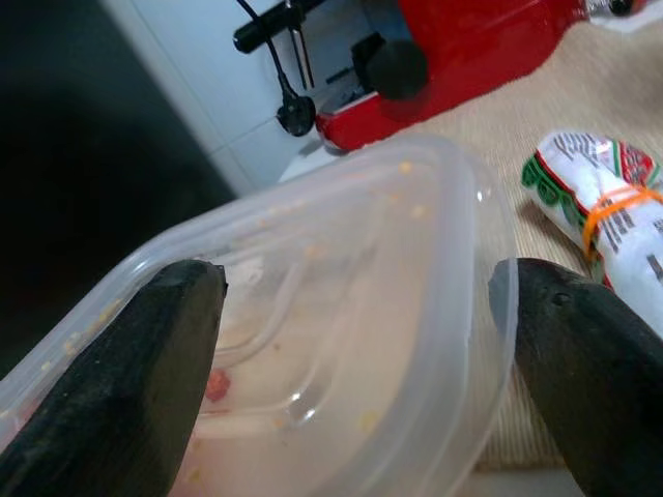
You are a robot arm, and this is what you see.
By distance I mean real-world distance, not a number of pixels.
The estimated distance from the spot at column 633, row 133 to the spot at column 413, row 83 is 20.9 centimetres.
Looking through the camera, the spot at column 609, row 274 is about 12.0 centimetres away.
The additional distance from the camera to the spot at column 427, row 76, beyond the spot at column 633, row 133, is 17.2 centimetres.
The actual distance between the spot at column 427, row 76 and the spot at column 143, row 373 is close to 36.9 centimetres.
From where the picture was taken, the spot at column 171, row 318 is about 7.1 centimetres away.
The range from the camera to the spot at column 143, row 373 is 6.1 centimetres.
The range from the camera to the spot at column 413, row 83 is 37.2 centimetres.
